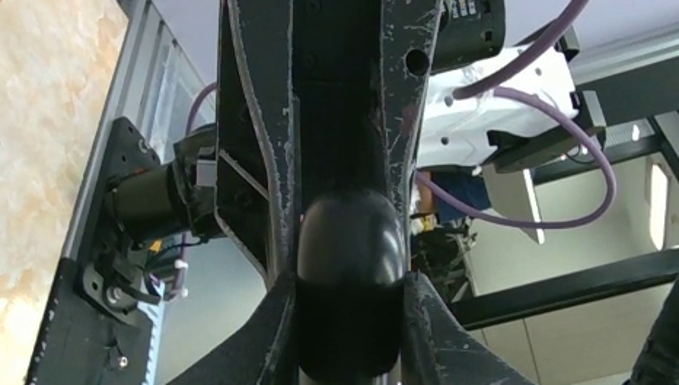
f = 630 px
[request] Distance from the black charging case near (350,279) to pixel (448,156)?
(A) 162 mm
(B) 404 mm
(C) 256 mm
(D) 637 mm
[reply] (B) 404 mm
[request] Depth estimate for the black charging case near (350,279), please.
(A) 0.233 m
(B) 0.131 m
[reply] (B) 0.131 m
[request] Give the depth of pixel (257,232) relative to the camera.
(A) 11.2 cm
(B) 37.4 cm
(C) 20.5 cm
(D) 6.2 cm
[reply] (C) 20.5 cm
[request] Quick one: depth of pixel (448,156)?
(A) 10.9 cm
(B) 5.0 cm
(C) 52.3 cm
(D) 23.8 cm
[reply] (C) 52.3 cm
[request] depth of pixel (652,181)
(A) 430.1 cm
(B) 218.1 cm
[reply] (A) 430.1 cm
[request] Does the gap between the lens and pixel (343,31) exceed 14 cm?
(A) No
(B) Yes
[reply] (B) Yes
